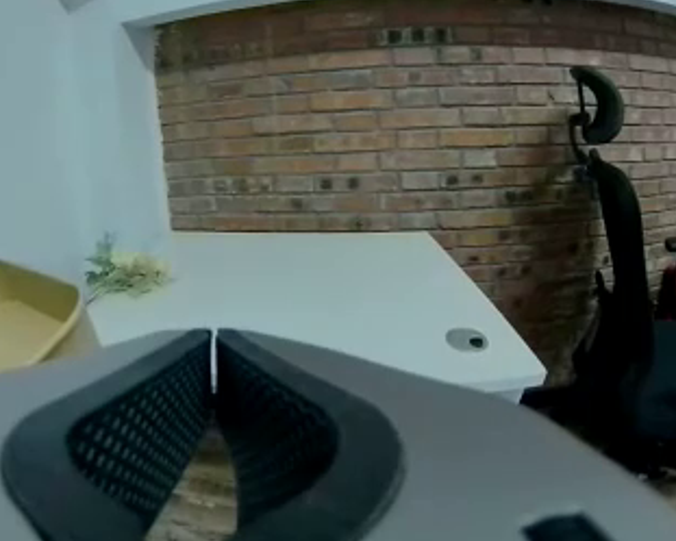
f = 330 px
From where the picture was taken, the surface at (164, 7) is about 56.9 cm away.
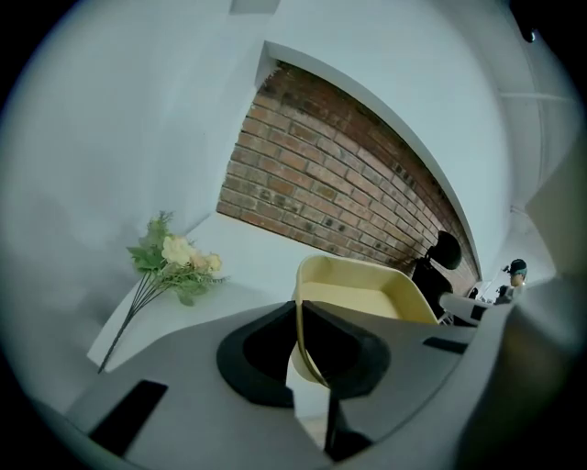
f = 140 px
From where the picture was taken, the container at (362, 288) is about 16.4 cm away.
